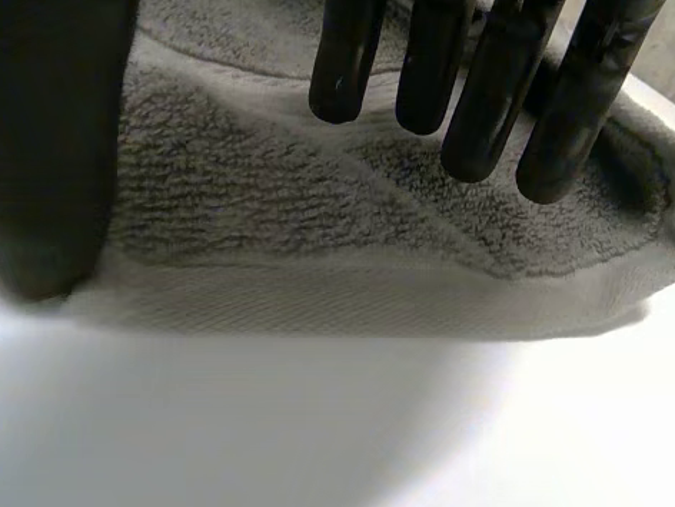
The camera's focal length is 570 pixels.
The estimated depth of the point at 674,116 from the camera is 57 centimetres.
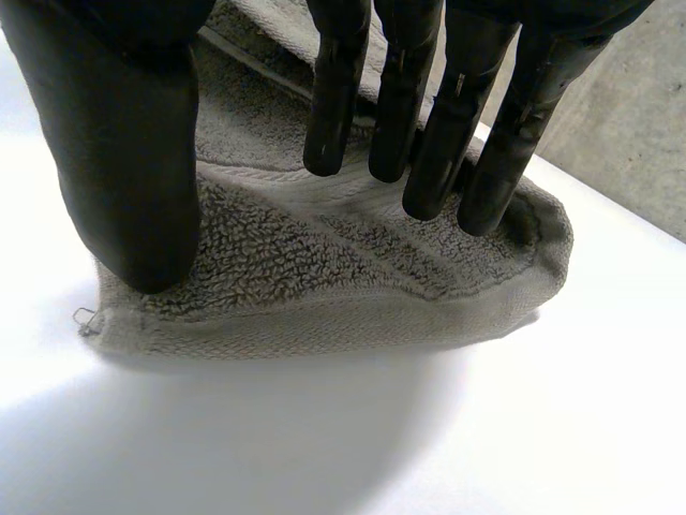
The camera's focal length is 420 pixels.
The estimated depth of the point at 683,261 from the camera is 46 centimetres.
